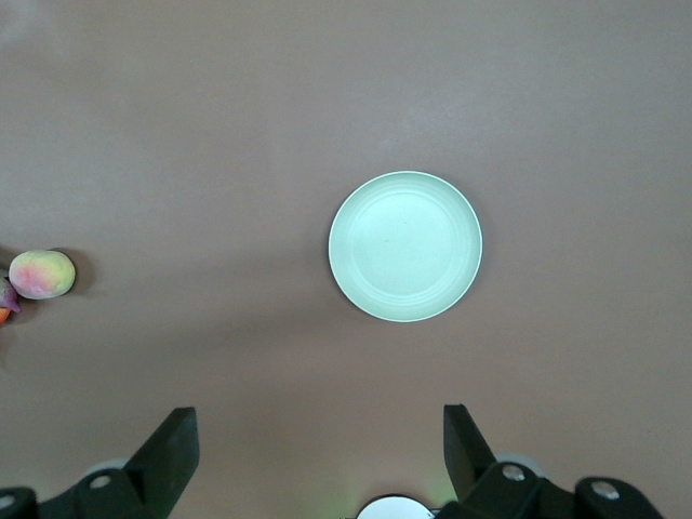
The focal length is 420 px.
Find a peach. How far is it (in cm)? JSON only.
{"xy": [42, 274], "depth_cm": 60.6}
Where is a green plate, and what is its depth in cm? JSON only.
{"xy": [406, 248], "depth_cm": 63.5}
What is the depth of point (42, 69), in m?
0.607
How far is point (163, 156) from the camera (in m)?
0.624
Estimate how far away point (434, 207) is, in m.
0.620
